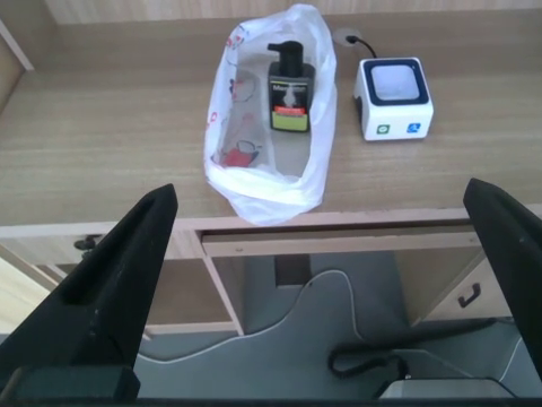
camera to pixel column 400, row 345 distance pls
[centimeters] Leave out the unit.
107
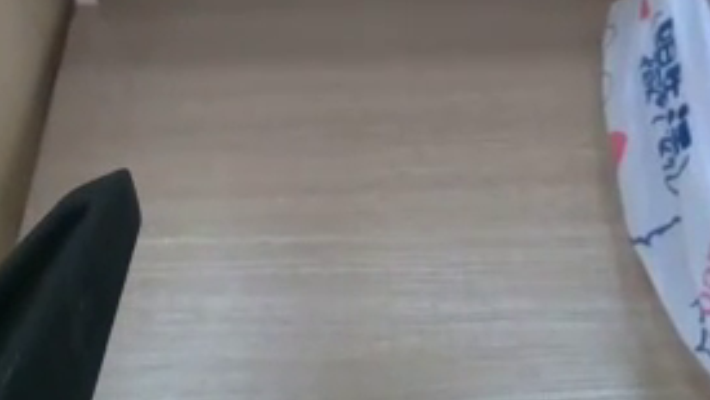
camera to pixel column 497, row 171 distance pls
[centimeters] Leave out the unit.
52
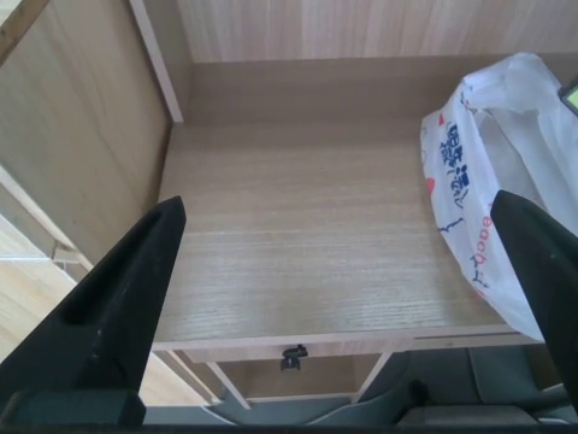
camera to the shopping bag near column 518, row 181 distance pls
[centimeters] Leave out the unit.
52
